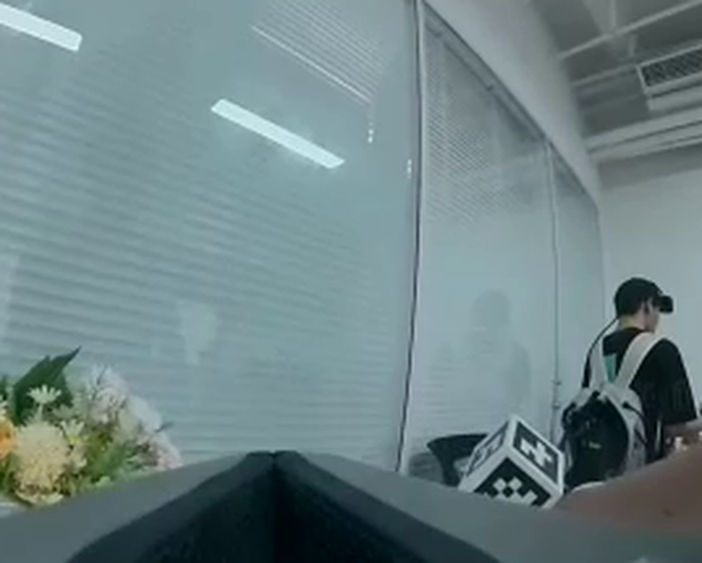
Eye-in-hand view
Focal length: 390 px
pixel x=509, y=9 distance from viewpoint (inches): 76.1
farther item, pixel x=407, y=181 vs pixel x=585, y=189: pixel x=585, y=189
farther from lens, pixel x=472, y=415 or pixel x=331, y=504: pixel x=472, y=415
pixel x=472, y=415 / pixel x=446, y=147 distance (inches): 31.0
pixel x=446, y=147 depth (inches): 45.5
